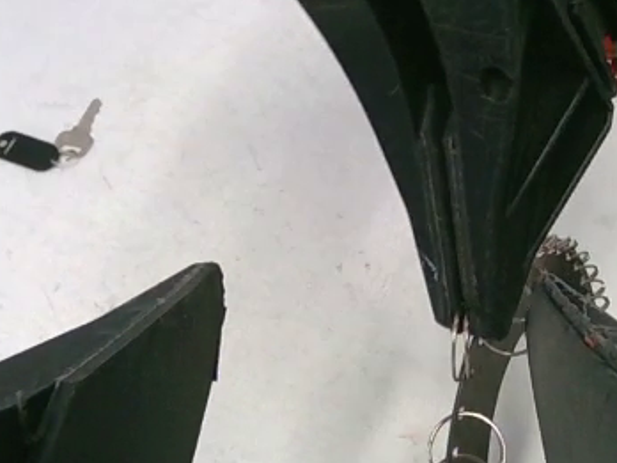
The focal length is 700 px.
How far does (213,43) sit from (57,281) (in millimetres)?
222

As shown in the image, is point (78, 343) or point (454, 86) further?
point (454, 86)

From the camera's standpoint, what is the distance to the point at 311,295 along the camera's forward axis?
435mm

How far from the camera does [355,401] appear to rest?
1.305ft

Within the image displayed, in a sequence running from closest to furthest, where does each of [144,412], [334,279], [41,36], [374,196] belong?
[144,412] < [334,279] < [374,196] < [41,36]

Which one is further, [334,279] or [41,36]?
[41,36]

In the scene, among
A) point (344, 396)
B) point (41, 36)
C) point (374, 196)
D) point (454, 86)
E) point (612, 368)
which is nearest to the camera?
point (612, 368)

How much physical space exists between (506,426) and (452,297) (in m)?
0.219

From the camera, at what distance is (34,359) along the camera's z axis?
9.8 centimetres

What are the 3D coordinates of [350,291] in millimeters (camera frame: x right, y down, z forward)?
(27, 37, 434)

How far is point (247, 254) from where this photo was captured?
452 mm

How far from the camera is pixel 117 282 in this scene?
0.447m

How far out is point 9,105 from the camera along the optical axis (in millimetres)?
529

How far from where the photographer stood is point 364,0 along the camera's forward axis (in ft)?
0.523

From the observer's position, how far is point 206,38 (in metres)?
0.558

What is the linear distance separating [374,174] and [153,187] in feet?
0.491

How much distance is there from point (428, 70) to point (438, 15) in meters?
0.027

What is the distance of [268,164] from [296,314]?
116mm

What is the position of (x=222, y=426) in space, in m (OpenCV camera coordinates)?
(-0.046, 0.107, 0.396)

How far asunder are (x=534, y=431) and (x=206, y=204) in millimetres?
250

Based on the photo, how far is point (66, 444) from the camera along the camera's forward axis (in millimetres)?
85

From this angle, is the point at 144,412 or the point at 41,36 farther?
the point at 41,36

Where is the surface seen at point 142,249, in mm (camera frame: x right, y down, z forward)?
(-103, 11, 458)
